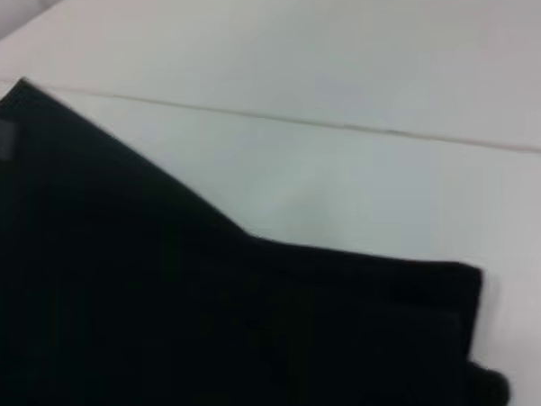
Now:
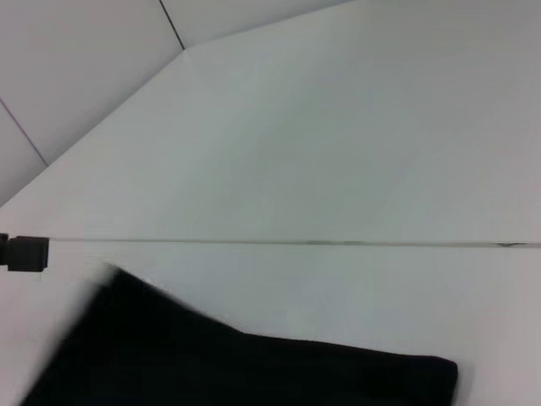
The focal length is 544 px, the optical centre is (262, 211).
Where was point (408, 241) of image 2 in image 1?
[472, 141]
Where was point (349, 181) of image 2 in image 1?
[405, 68]
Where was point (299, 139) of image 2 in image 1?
[348, 15]
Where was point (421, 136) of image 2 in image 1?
[496, 29]
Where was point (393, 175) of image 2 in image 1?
[459, 67]
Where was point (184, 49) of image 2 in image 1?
out of view
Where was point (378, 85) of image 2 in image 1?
out of view
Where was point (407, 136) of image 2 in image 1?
[479, 27]
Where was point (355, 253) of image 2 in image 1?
[406, 146]
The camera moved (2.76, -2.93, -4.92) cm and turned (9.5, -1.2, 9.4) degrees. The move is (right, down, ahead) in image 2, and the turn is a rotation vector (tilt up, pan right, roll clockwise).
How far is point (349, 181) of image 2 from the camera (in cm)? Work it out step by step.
Same point in image 1: (405, 68)
Lens distortion: small
Without the rotation = (405, 68) rotated by (-9.5, 1.2, -9.4) degrees = (395, 139)
Parallax in x = 395 - 349 = 46 px
Pixels from centre = 395 - 262 = 133 px
Depth = (focal length × move right - pixels from centre × move ahead) / parallax = (544 × 2.76 - 133 × (-4.92)) / 46 = (1501.44 - (-654.36)) / 46 = 2155.8 / 46 = 46.9 cm
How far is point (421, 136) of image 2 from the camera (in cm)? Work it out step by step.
Same point in image 1: (496, 29)
Lens distortion: small
Without the rotation = (496, 29) rotated by (-9.5, 1.2, -9.4) degrees = (474, 89)
Parallax in x = 474 - 421 = 53 px
Pixels from centre = 474 - 262 = 212 px
Depth = (focal length × move right - pixels from centre × move ahead) / parallax = (544 × 2.76 - 212 × (-4.92)) / 53 = (1501.44 - (-1043.04)) / 53 = 2544.48 / 53 = 48.0 cm
